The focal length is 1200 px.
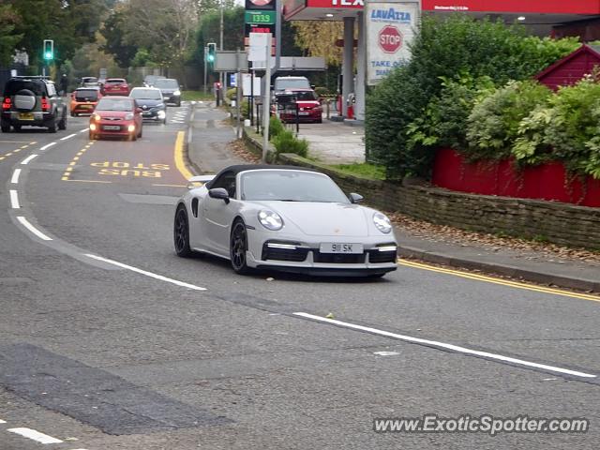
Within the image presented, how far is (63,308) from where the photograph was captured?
11688 mm

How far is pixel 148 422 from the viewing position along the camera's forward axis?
7.26 metres

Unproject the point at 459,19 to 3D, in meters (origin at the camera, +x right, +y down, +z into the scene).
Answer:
(2.96, -3.81, 22.17)

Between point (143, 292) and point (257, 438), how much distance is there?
238 inches

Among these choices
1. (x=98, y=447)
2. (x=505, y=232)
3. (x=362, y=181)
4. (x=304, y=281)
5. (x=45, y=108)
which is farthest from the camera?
(x=45, y=108)

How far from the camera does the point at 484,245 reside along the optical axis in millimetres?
17953

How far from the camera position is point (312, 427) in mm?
7230

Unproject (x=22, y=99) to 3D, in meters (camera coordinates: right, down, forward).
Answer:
(-11.07, -4.98, 47.72)

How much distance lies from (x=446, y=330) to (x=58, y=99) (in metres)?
43.3

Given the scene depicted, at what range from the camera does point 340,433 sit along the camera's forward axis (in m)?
7.11

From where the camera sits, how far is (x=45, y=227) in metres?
19.7

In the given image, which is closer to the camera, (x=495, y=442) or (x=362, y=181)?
(x=495, y=442)

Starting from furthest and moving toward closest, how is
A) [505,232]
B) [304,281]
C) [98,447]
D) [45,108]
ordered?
[45,108] > [505,232] > [304,281] > [98,447]

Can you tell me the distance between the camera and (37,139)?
151 ft

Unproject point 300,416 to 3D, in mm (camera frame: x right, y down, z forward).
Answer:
(3, 1201, 7508)

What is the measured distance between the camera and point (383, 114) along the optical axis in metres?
21.4

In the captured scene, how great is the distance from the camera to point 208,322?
11.0 meters

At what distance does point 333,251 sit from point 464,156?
688cm

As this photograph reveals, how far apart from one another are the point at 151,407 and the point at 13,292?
5.55 metres

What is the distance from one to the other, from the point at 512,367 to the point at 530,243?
8.57m

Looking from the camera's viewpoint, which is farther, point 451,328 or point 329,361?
point 451,328

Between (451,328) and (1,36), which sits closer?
(451,328)

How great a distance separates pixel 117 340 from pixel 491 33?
13284 mm
